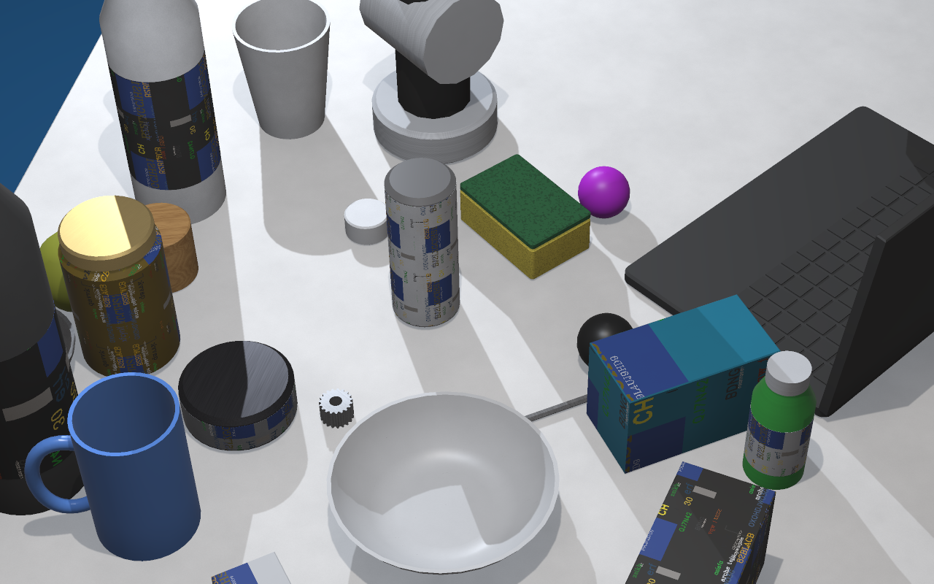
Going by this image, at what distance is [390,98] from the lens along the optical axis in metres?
1.511

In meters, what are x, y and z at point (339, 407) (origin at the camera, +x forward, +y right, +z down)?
(1.283, -0.093, 0.085)

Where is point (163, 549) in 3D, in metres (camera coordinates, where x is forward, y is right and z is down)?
(1.204, -0.209, 0.177)

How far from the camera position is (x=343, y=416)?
128.6 cm

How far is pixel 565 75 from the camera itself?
1585 mm

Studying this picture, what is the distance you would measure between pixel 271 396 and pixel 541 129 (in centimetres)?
39.9

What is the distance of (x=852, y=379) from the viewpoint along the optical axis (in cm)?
127.0

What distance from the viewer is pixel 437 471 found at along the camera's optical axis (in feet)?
4.115

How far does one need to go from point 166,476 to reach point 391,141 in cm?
43.9

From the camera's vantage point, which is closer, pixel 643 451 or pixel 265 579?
pixel 265 579

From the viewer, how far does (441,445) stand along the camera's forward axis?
126.4 centimetres

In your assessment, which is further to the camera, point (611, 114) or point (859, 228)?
point (611, 114)

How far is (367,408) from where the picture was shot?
1304mm

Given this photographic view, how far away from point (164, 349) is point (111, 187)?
224mm

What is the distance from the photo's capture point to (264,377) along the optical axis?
50.41 inches

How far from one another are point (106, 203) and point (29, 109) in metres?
1.356

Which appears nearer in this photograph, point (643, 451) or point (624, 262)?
point (643, 451)
